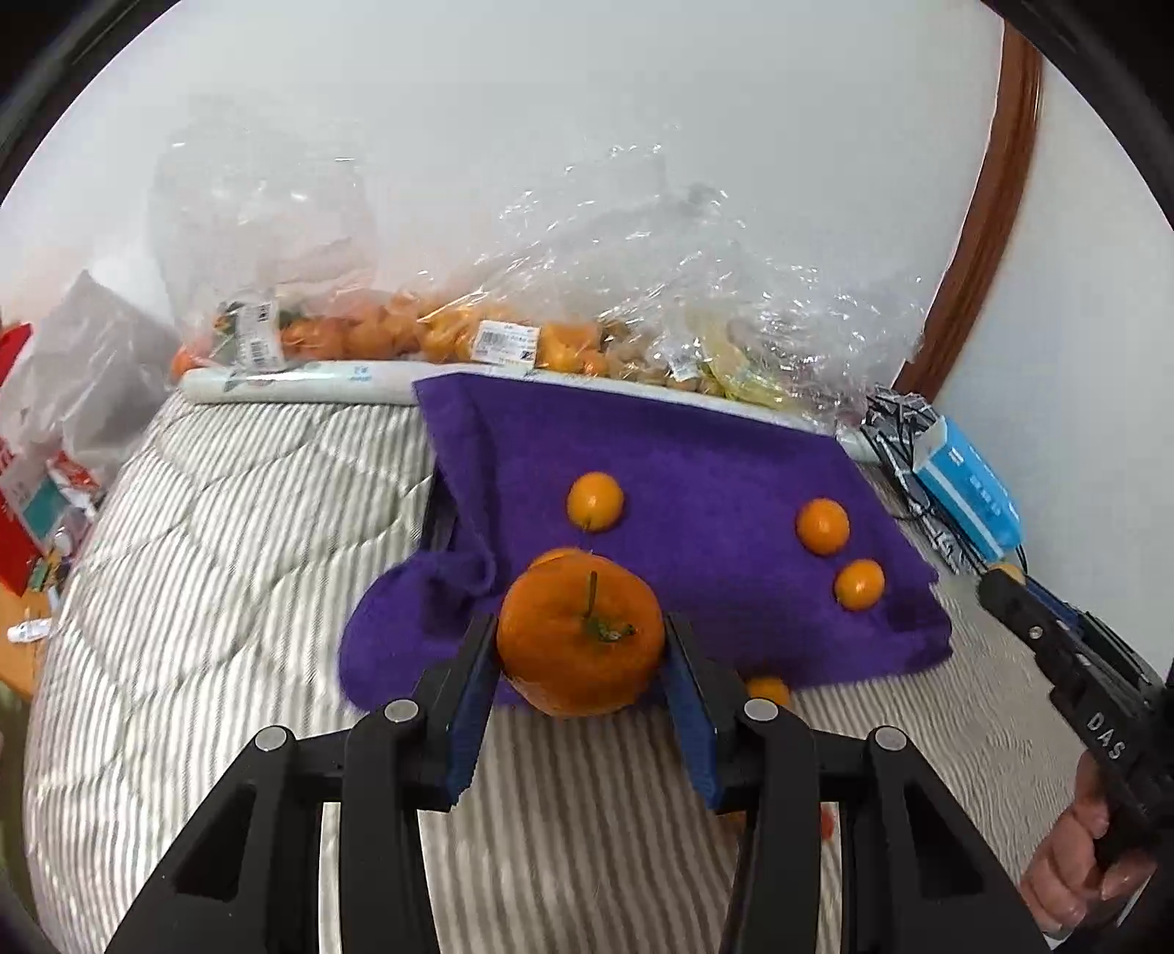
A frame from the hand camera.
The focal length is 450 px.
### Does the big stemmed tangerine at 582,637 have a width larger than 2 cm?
yes

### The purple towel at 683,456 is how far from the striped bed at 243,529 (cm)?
31.0 cm

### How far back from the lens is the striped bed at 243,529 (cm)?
21.5 cm

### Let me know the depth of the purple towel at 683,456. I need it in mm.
337 mm

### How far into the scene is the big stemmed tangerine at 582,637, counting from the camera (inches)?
3.8 in

